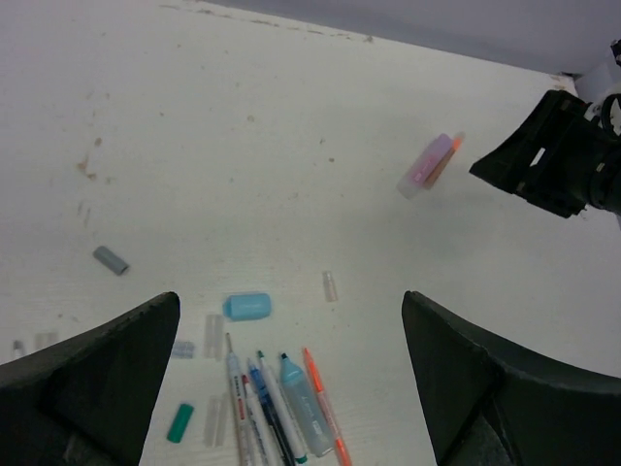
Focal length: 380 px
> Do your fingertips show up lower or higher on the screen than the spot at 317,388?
higher
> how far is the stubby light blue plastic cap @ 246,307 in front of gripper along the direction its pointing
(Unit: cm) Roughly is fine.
11cm
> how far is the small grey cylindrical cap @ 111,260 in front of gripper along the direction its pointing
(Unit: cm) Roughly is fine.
13cm
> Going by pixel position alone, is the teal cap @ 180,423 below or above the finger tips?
below
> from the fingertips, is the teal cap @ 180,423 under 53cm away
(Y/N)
Y
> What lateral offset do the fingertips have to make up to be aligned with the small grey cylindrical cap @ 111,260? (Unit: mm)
left 178mm
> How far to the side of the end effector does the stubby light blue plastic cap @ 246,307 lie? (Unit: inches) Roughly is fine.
left 2in
